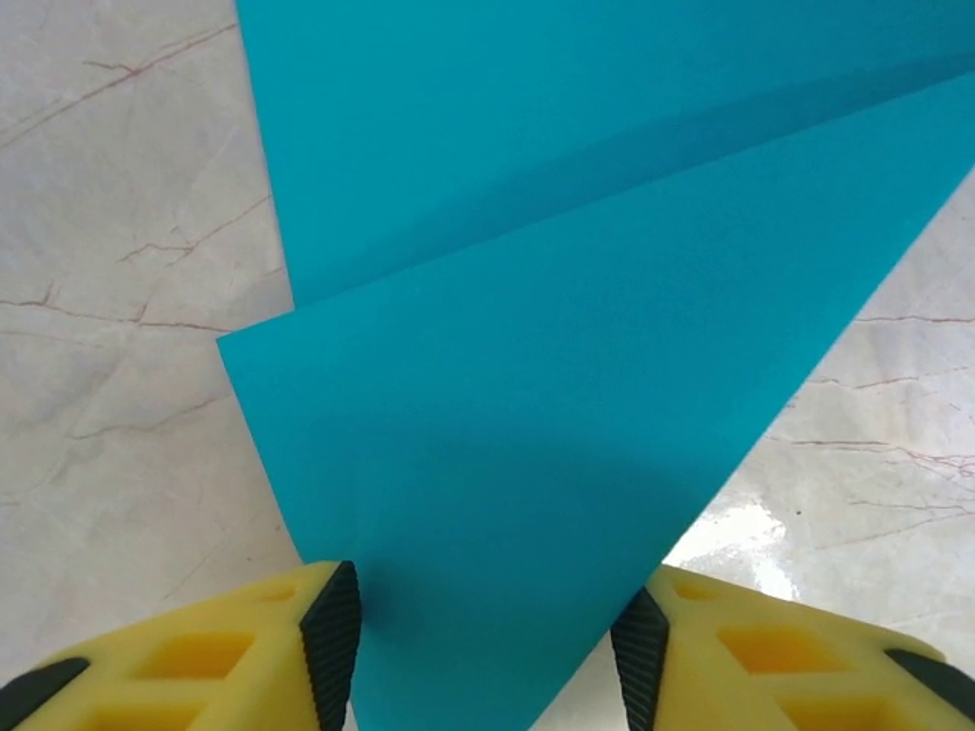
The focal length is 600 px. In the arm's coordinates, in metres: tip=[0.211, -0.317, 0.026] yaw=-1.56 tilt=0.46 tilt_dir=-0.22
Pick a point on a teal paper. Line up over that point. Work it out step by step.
Teal paper: pixel (498, 425)
Where the gripper would land: (484, 593)
Gap right in the picture: about 0.002 m
Gap up in the picture: about 0.026 m
Picture right, in the arm's axes = (cos(yaw), sin(yaw)) = (cos(-1.56), sin(-1.56)) = (0.011, -1.000)
Picture up, in the arm's axes = (-sin(yaw), cos(yaw)) = (1.000, 0.011)
Move = gap right * picture right + gap up * picture up = 0.002 * (0.011, -1.000) + 0.026 * (1.000, 0.011) = (0.026, -0.002) m
Goal = tip + move = (0.211, -0.317) + (0.026, -0.002) = (0.237, -0.319) m
Length of the move = sqrt(0.026^2 + (-0.002)^2) = 0.026 m
Already lined up (within 0.02 m)? 0.026 >= 0.02, so no
